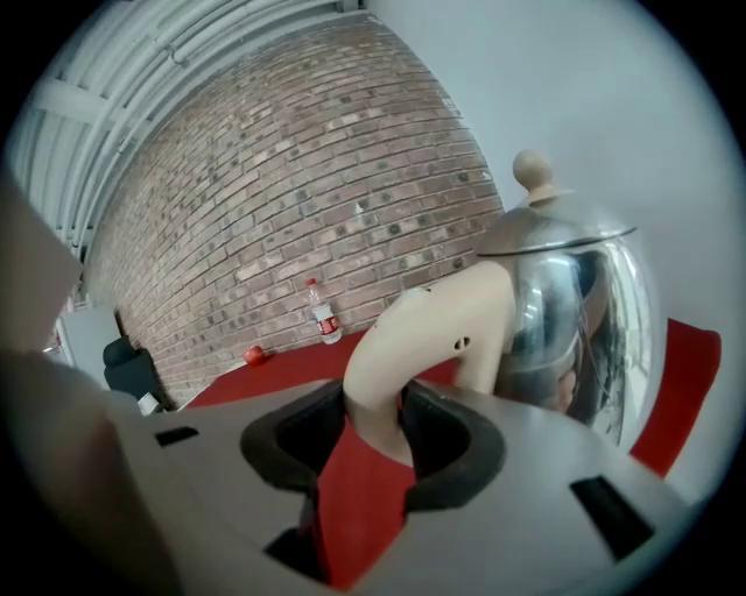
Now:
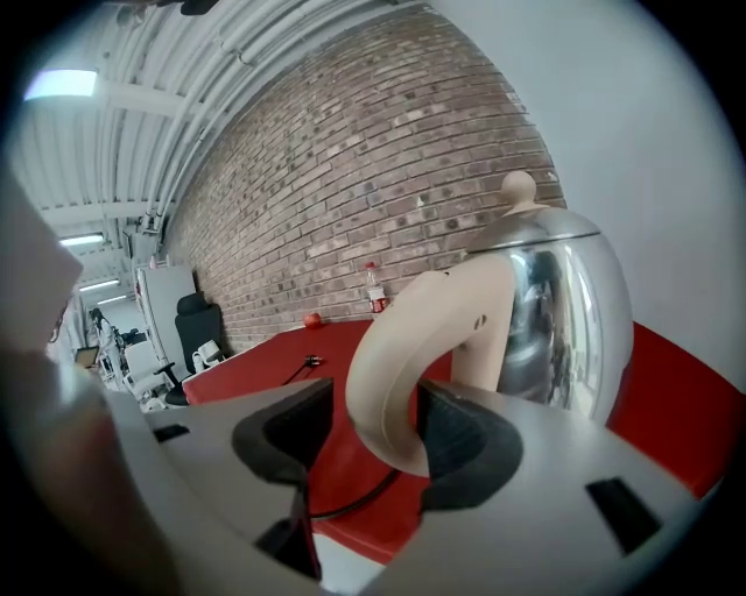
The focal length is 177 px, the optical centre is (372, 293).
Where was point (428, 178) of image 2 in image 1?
[365, 183]
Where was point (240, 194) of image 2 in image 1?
[158, 214]
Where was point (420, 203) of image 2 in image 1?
[359, 209]
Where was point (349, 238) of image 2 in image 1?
[283, 253]
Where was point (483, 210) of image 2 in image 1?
[423, 212]
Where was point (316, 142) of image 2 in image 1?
[242, 149]
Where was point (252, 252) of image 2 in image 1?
[174, 281]
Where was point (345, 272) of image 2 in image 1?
[284, 294]
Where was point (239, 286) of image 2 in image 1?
[165, 325]
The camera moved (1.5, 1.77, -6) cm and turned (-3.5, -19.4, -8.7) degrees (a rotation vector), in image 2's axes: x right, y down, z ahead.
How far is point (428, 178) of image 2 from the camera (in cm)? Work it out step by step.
In image 1: (365, 183)
Lens distortion: too large to triangulate
Depth by eye ≈ 54.4 cm
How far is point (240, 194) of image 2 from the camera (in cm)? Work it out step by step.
In image 1: (158, 214)
Lens distortion: too large to triangulate
Depth by eye ≈ 90.8 cm
